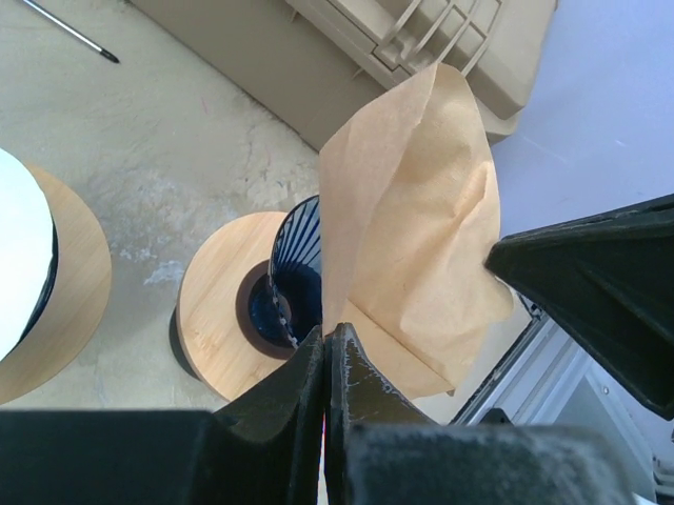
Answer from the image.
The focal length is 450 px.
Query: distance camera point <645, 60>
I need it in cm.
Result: Looks like 41.3 cm.
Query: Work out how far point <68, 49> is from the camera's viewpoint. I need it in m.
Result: Looks like 0.391 m.
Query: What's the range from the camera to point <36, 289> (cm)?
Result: Around 13.7 cm.
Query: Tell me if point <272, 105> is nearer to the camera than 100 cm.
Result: yes
